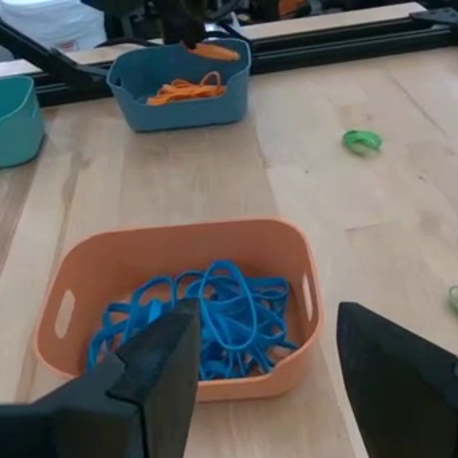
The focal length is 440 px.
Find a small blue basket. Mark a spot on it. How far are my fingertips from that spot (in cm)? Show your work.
Where the fingertips would meet: at (274, 315), depth ≈ 10.9 cm
Small blue basket: at (146, 68), depth ≈ 52.0 cm
Ahead = object depth - fingertip depth = 52.0 - 10.9 = 41.1 cm
Right of the fingertips ≈ -11.4 cm
Down from the fingertips ≈ -22.7 cm
Total distance = √(ahead² + right² + down²) = √(41.1² + (-11.4)² + (-22.7)²) = 48.3 cm
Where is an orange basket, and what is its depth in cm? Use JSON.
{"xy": [119, 258], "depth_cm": 29.4}
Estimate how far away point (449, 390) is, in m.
0.06
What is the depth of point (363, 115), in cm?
47.3
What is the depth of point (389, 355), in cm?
8.0
